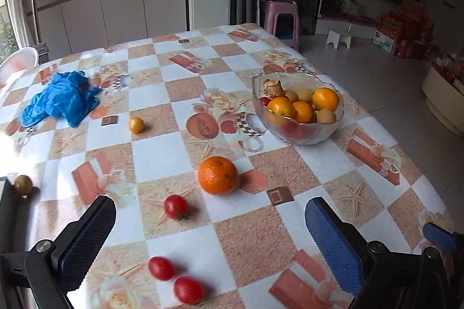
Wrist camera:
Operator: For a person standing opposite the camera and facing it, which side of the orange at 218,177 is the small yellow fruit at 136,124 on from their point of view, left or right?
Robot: right
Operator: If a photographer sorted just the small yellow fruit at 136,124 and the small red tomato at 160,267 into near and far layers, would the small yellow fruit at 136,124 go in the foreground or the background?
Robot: the background
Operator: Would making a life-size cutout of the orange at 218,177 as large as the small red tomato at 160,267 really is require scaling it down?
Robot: yes
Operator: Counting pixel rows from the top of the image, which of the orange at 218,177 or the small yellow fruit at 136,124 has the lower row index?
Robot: the small yellow fruit
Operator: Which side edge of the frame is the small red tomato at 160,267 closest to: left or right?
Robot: left
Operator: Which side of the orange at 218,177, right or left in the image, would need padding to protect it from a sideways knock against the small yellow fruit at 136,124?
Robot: left
